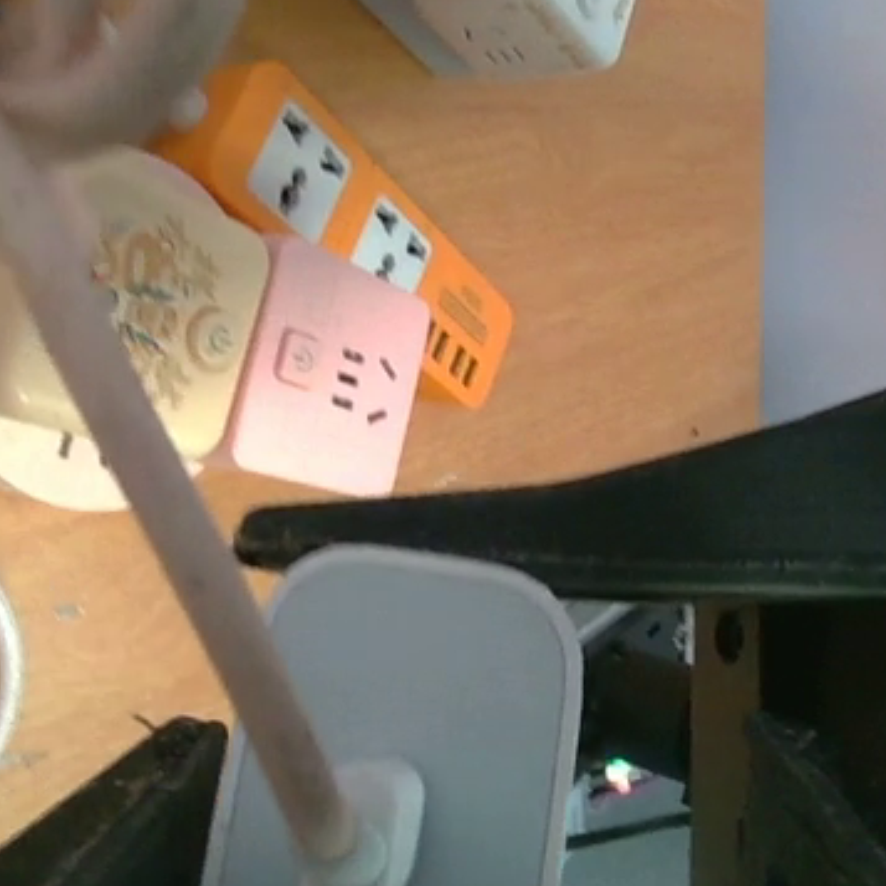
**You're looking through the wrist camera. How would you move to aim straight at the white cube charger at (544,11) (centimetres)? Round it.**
Right by 2 cm, then up by 6 cm

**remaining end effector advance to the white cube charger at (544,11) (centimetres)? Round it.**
About 28 cm

